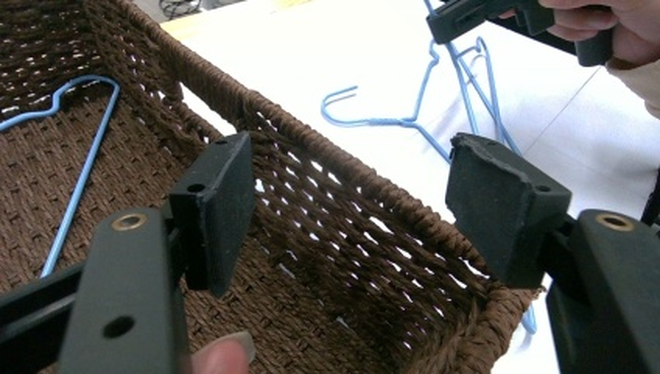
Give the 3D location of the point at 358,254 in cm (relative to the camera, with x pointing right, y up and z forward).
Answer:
(1.4, -3.2, 16.1)

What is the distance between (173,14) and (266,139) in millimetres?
2091

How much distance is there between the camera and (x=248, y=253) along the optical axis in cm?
23.3

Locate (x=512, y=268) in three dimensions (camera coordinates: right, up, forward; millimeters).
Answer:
(46, -20, 84)

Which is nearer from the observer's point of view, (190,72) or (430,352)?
(430,352)

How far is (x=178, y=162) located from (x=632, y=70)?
0.386m

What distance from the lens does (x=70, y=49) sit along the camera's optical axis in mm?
298

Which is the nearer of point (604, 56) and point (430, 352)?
point (430, 352)

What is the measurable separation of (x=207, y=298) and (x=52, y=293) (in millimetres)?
153

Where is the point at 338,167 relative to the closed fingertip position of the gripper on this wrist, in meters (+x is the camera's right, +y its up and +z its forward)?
(-0.001, 0.004, 0.037)

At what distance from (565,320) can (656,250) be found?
2.1 centimetres

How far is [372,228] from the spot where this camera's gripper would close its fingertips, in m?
0.047

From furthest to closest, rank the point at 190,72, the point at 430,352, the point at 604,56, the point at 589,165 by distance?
the point at 589,165
the point at 604,56
the point at 190,72
the point at 430,352

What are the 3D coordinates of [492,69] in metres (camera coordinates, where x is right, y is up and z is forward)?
(0.219, 0.159, 0.452)

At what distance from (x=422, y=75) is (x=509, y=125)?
12.1cm

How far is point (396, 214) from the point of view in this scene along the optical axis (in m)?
0.132

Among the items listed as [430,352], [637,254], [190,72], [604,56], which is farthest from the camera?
[604,56]

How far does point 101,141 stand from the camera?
0.939ft

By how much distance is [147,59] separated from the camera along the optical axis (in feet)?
0.783

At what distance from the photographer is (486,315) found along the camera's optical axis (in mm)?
101

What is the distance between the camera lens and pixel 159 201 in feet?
0.826

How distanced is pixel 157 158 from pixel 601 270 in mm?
295

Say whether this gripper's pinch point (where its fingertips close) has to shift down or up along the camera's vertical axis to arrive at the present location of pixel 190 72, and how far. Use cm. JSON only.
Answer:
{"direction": "up", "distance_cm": 6.3}

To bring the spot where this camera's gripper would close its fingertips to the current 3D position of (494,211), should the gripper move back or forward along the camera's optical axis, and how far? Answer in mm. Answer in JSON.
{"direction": "back", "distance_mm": 18}

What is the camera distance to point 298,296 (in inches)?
8.53

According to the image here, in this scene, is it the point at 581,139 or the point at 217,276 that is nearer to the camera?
the point at 217,276

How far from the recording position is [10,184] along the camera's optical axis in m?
0.249
